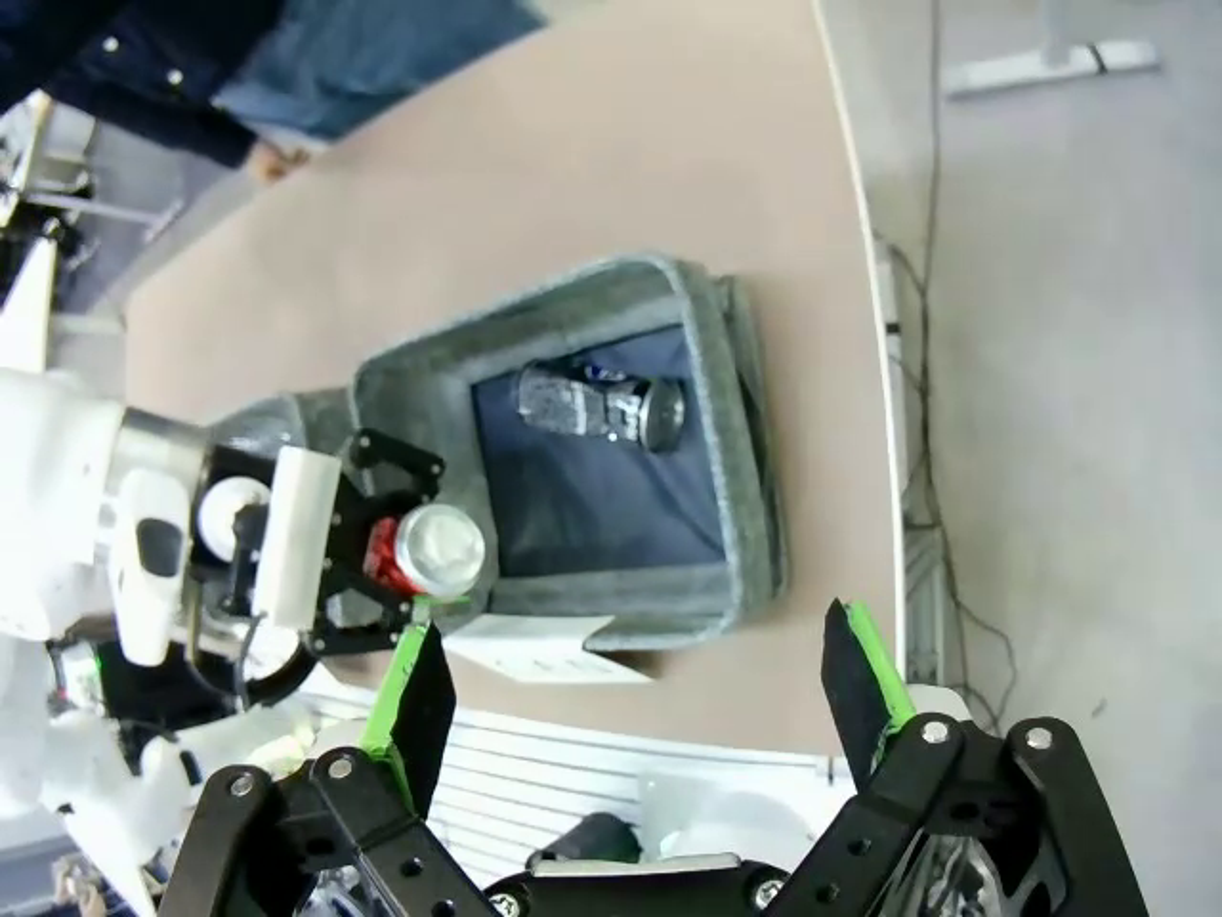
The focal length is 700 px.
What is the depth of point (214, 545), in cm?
29.0
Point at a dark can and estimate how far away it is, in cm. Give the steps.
Location: (579, 400)
Endpoints: (518, 388), (682, 419)
Size in pixels = √((682 − 518)² + (419 − 388)²) = 167 px
Real size ≈ 11.8 cm
Distance = focal length × real size ÷ size in pixels = 700 × 11.8 ÷ 167 = 49.5 cm
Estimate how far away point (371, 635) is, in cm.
38.4
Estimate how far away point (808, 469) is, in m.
0.44
